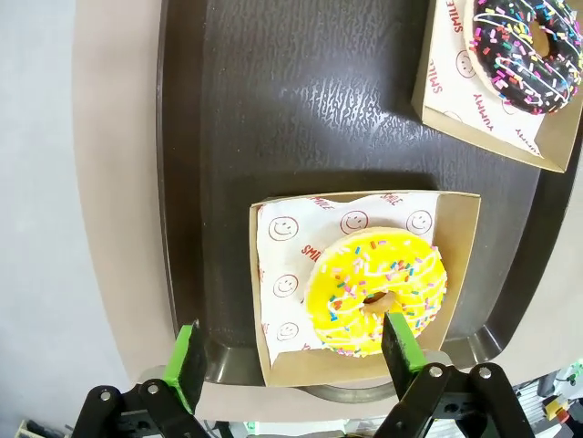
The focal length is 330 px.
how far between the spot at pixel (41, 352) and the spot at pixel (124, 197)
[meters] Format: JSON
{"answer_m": 1.814}
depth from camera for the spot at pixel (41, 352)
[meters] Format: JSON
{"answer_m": 1.319}
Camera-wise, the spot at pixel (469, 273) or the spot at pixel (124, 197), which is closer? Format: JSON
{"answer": "spot at pixel (124, 197)"}
